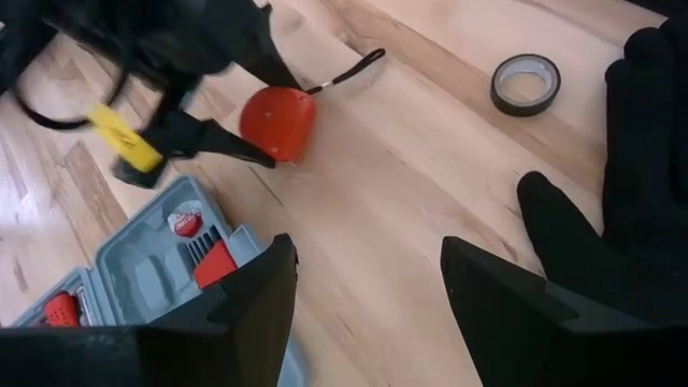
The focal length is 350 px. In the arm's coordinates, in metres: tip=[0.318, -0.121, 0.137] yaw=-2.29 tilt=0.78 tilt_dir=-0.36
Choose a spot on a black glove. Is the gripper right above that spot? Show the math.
Black glove: at (634, 184)
Spot straight below the gripper: (426, 290)
Gap right in the image ~ 0.120 m
Gap up in the image ~ 0.051 m
Image right, in the arm's axes = (cos(yaw), sin(yaw)) = (cos(-2.29), sin(-2.29)) = (-0.659, -0.752)
Image up, in the arm's axes = (-sin(yaw), cos(yaw)) = (0.752, -0.659)
Move = gap right * image right + gap up * image up = 0.120 * (-0.659, -0.752) + 0.051 * (0.752, -0.659) = (-0.041, -0.124) m
Goal = tip + move = (0.318, -0.121) + (-0.041, -0.124) = (0.277, -0.245) m
Length of the move = sqrt((-0.041)**2 + (-0.124)**2) = 0.131 m
Lined up (within 0.02 m)? 0.131 >= 0.02, so no
